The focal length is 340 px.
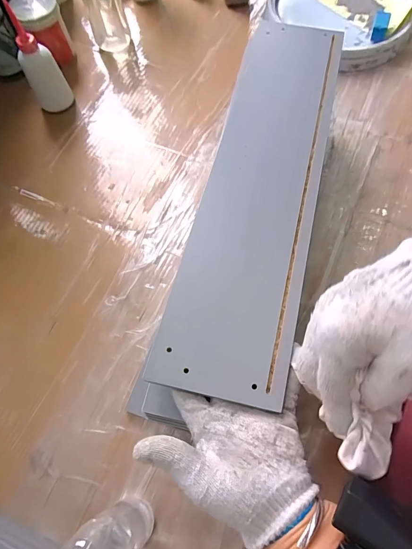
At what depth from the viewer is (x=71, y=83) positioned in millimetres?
773

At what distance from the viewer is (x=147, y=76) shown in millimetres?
796

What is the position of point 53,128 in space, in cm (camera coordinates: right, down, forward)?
(-30.9, -29.2, 74.5)

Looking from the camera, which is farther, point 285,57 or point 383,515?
point 285,57

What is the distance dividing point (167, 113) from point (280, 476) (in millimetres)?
665

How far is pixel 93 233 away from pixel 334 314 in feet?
1.509

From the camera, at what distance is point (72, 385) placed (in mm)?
464

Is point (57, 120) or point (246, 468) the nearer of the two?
point (246, 468)

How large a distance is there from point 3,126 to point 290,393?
783 mm

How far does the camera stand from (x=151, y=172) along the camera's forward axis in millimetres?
630

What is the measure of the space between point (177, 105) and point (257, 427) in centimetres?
63.9

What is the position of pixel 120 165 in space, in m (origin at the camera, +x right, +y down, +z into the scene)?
(-0.151, -0.191, 0.639)

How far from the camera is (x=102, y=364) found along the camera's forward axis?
0.471 meters

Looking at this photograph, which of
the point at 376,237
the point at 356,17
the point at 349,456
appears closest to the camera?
the point at 349,456

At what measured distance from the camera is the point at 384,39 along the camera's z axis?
2.302 feet

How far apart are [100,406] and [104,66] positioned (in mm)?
721

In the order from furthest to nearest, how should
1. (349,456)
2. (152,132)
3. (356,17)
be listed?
(356,17) → (152,132) → (349,456)

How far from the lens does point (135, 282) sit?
524 millimetres

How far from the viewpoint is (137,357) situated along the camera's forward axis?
1.546 ft

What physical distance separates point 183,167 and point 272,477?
0.529m

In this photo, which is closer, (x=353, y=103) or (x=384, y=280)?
(x=384, y=280)

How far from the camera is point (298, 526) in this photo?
22.3 cm

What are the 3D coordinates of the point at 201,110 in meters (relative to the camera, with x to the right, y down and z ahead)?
(-0.005, -0.314, 0.693)
